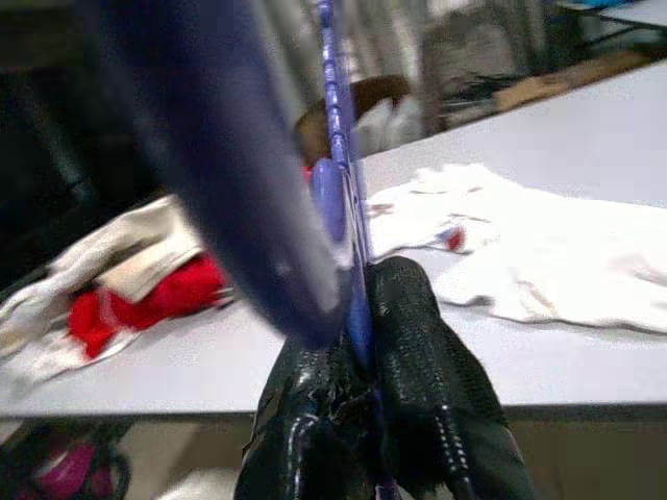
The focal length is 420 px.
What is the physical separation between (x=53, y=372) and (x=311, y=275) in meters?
0.677

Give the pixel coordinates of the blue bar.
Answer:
(336, 125)

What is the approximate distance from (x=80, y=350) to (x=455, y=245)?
54.6 cm

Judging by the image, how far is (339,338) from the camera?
0.069 metres

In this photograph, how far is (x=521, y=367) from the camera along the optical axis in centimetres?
31.8

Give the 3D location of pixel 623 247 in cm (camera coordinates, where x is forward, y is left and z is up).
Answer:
(37.7, -25.8, -0.2)

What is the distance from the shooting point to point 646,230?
0.398 meters

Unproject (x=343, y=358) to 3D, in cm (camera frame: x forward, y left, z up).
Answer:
(6.7, -0.1, -1.8)

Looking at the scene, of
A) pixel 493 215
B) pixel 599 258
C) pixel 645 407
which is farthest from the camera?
pixel 493 215

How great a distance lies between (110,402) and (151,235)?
0.926ft

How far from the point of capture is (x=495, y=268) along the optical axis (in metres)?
0.419

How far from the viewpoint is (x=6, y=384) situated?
0.617 meters

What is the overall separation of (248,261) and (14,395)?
0.721 m

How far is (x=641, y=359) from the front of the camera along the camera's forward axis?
281mm

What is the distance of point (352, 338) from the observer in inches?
2.74

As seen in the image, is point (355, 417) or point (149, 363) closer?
point (355, 417)

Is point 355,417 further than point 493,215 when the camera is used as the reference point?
No

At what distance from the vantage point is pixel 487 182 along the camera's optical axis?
635mm
